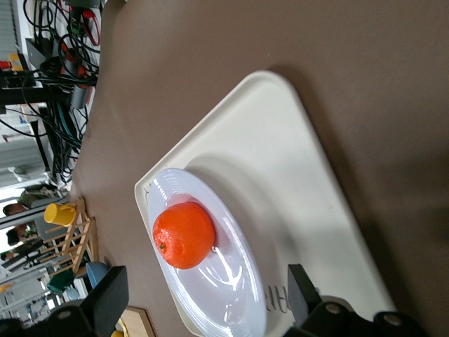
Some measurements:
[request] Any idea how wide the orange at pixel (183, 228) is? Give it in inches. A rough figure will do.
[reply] 3 inches
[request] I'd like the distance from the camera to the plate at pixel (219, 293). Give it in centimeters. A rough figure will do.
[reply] 36 centimeters
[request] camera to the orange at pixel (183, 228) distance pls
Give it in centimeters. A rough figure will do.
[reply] 29 centimeters
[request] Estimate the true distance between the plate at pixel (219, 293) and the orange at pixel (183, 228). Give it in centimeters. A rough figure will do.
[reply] 13 centimeters
